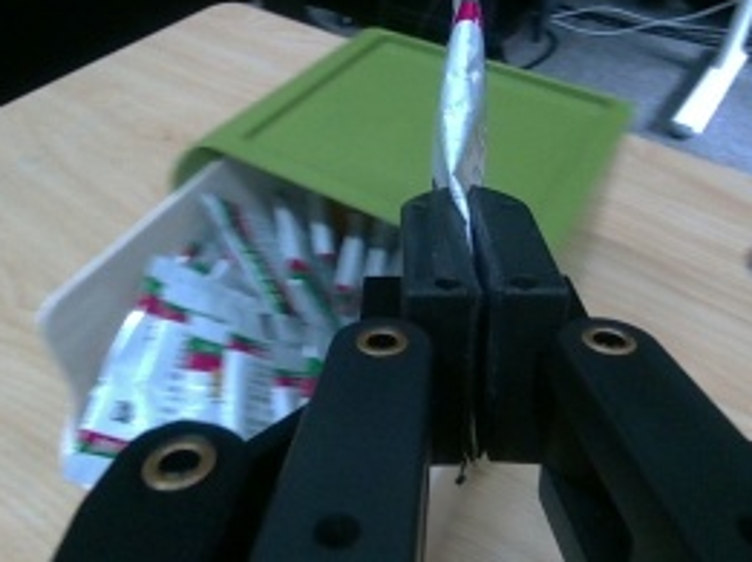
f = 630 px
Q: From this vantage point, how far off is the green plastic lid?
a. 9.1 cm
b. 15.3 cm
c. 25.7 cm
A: c. 25.7 cm
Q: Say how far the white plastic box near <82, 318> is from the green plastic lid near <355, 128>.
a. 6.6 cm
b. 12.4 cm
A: b. 12.4 cm
